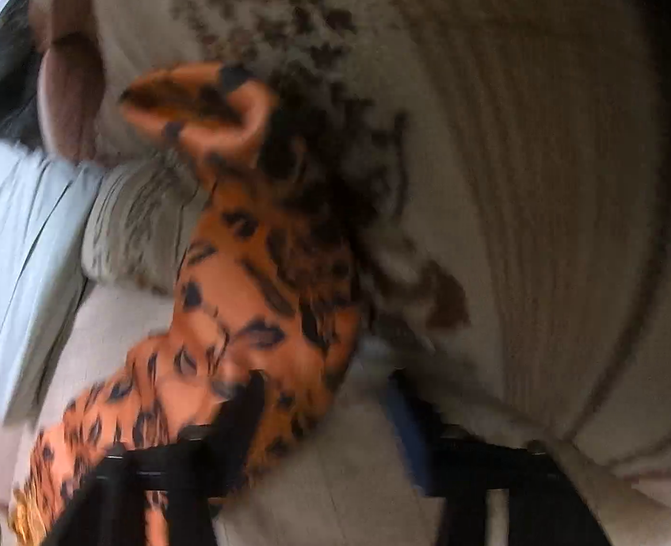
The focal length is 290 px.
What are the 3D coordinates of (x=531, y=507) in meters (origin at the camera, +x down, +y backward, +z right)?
(0.058, -0.044, 0.052)

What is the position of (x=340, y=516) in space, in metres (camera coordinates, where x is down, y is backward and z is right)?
(0.123, -0.112, 0.004)

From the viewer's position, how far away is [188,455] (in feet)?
0.199

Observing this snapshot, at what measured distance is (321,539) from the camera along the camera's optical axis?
10.5 cm

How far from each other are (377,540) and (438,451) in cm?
8.9

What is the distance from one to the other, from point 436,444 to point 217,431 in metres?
0.064

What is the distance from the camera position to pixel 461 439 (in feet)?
0.228

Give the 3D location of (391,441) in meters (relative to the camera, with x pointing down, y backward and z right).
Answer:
(0.086, -0.131, 0.030)

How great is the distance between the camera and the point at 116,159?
0.279 metres

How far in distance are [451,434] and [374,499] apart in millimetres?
79

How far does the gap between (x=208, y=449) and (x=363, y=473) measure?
9.2 centimetres

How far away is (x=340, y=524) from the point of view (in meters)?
0.109

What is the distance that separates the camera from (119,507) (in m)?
0.040

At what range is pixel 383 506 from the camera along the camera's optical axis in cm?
11.0

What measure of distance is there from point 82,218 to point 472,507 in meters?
0.414

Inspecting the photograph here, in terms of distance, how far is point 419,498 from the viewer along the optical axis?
10.8 cm

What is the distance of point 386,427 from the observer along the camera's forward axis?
13.6 centimetres
